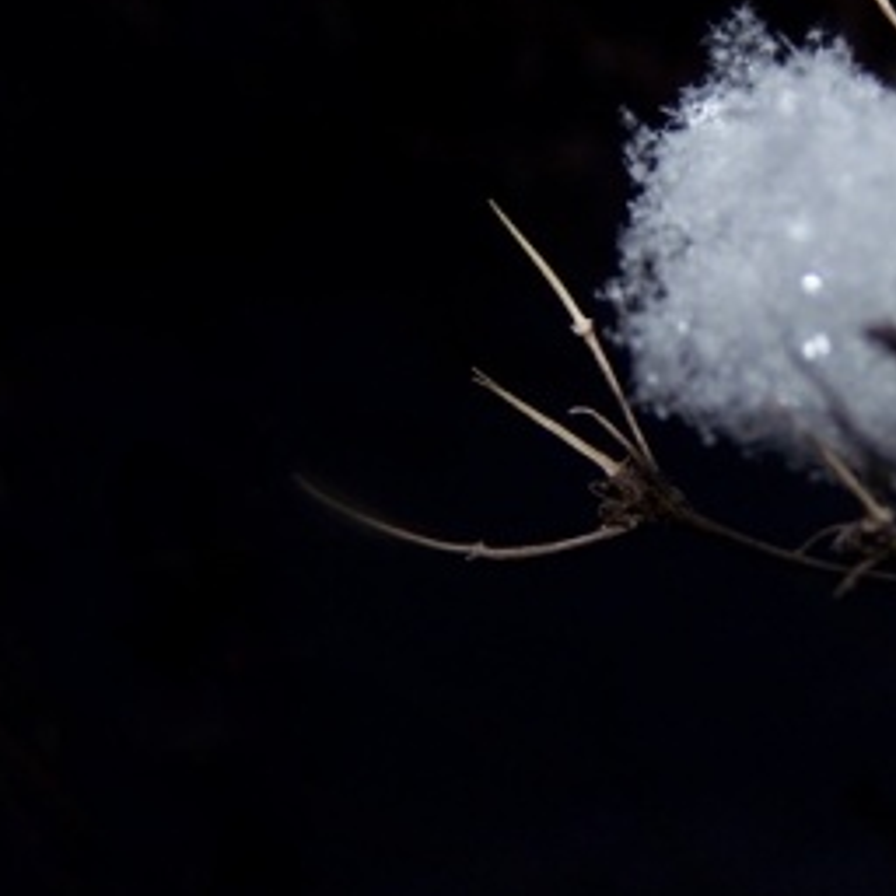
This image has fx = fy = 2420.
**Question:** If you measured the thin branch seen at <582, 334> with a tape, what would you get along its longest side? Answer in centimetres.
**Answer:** About 1.2 cm

